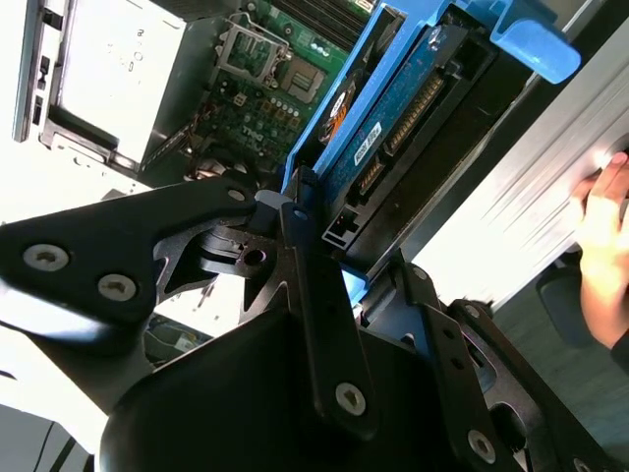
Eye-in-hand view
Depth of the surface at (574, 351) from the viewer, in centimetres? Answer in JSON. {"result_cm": 185.7}
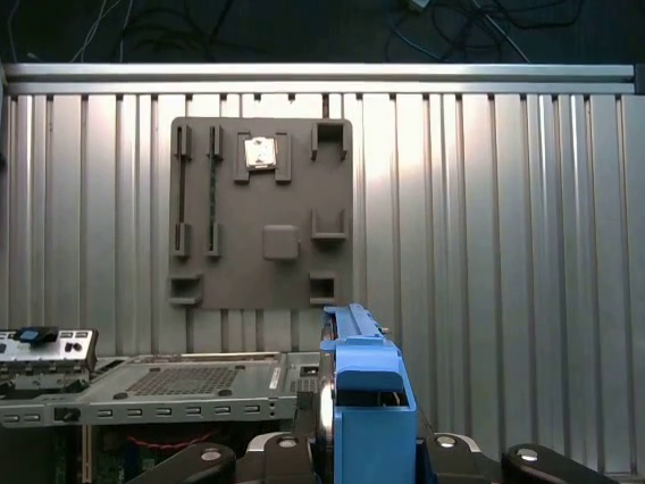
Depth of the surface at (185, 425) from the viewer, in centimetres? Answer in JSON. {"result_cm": 34.9}
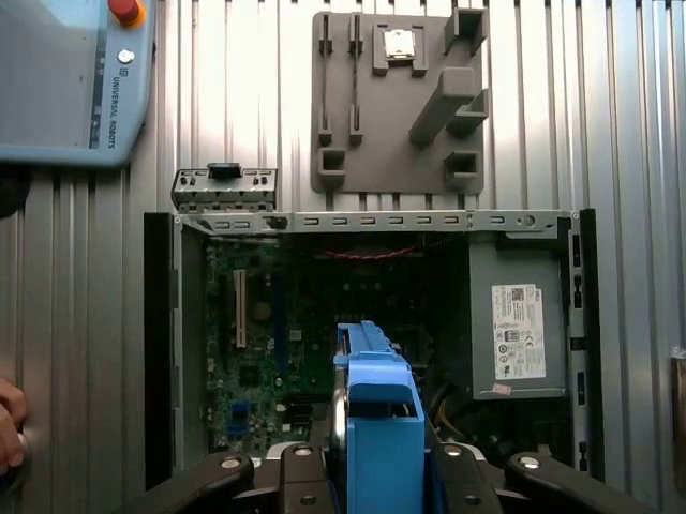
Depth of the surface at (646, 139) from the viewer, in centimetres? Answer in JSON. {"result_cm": 52.8}
